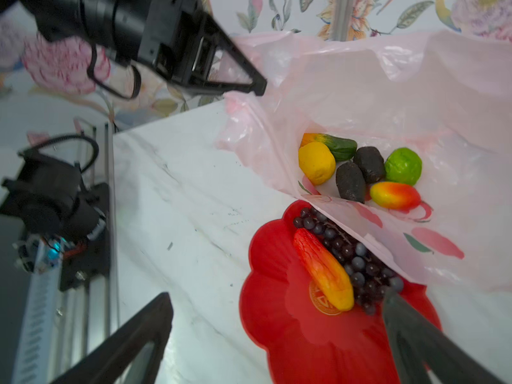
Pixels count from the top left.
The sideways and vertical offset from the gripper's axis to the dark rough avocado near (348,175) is 129 mm to the right and 73 mm down.
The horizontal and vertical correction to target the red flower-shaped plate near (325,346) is 64 mm to the right and 222 mm down.
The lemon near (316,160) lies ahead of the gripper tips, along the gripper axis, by 312 mm.
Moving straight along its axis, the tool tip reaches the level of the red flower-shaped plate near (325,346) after 105 mm.
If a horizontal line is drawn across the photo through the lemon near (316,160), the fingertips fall below it.
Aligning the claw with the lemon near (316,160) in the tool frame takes 71 mm to the right and 53 mm down.
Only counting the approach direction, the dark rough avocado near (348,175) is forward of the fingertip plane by 296 mm.
